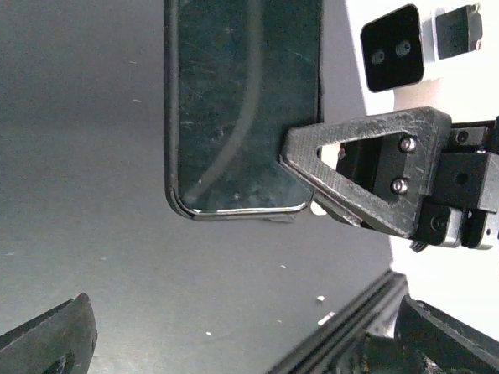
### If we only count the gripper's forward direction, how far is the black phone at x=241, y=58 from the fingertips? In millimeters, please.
about 86 mm

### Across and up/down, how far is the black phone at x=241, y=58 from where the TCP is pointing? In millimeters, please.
left: 3 mm, up: 66 mm

